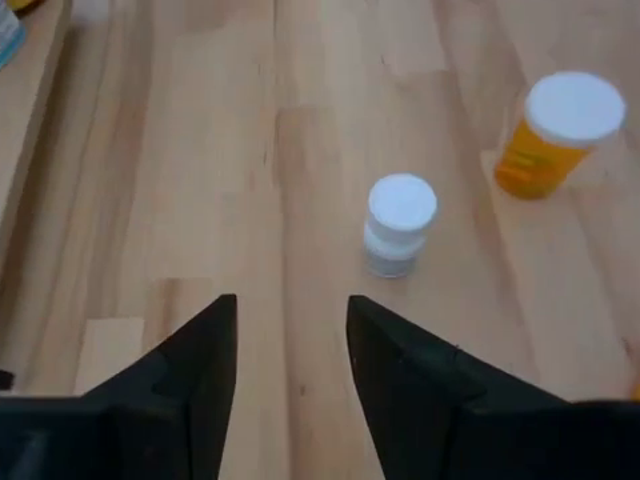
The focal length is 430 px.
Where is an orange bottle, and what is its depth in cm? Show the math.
Location: (572, 104)
Opposite edges: (525, 102), (580, 161)
Size in pixels = √((580 − 525)² + (161 − 102)²) = 81 px
Real size ≈ 4.4 cm
Distance from the camera = focal length × real size / size in pixels = 430 × 4.4 / 81 = 23.4 cm
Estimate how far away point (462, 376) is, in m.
0.066
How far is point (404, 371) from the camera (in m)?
0.075
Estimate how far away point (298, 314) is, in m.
0.275
